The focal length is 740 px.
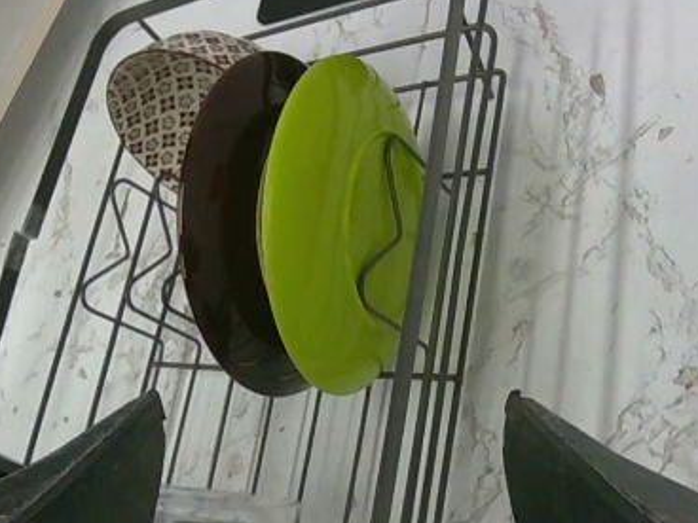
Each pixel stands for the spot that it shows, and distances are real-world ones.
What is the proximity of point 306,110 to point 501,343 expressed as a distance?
152mm

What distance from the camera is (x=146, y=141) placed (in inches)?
17.06

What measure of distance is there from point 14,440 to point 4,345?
0.088 meters

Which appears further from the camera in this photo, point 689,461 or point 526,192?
point 526,192

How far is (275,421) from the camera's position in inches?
16.35

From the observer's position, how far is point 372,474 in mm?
370

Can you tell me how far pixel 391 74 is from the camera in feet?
1.555

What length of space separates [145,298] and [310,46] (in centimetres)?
21.0

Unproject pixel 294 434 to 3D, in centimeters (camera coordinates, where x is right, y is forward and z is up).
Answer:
(-3.0, 40.5, -9.6)

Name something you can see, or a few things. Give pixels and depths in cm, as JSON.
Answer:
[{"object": "lime plate", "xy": [336, 226], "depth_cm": 29.0}]

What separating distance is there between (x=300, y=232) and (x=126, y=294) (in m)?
0.210

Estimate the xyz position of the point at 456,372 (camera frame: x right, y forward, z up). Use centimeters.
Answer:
(5.3, 36.7, -5.5)

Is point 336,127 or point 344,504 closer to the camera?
point 336,127

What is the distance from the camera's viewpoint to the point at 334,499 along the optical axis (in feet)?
1.234

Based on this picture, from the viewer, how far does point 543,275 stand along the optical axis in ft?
1.195

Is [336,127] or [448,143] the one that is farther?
[448,143]

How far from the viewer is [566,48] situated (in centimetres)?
41.1

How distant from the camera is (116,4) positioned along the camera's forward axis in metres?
0.701
